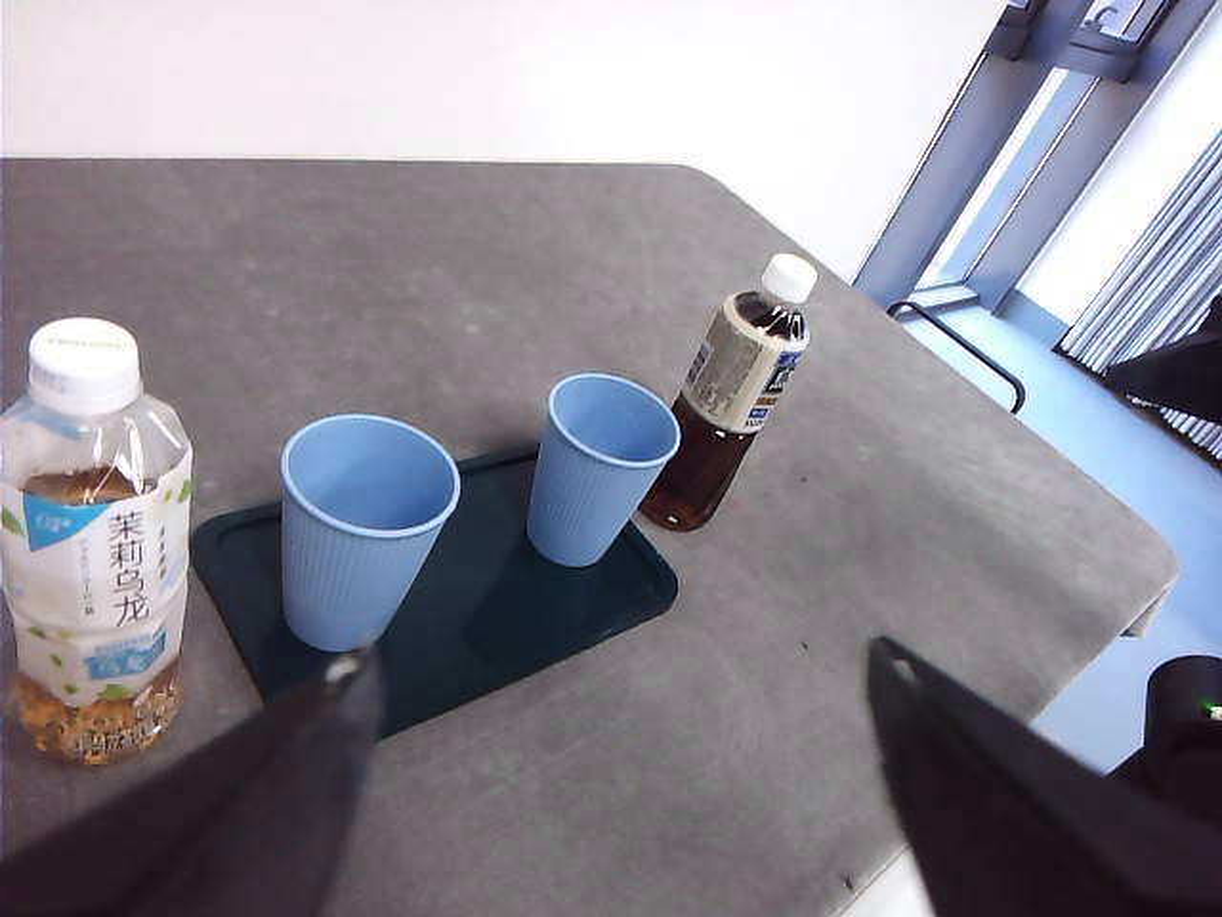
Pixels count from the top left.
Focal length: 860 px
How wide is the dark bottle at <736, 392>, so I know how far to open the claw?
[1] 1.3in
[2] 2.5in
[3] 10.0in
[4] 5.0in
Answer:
[2]
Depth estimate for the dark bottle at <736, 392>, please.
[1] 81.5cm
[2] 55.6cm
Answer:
[2]
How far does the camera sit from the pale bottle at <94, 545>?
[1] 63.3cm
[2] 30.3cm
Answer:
[2]
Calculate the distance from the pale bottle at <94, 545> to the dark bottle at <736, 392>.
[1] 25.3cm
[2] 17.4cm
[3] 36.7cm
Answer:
[3]
